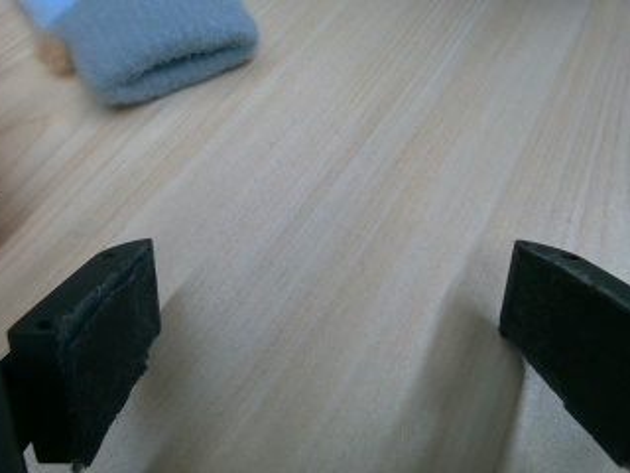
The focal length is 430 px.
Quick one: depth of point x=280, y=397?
Around 9.5 centimetres.
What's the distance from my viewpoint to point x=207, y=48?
Around 12.9 centimetres.
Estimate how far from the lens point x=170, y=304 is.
Around 10.3 centimetres.
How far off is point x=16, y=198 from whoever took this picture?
Around 11.5 centimetres.
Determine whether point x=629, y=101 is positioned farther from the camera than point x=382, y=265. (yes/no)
Yes.
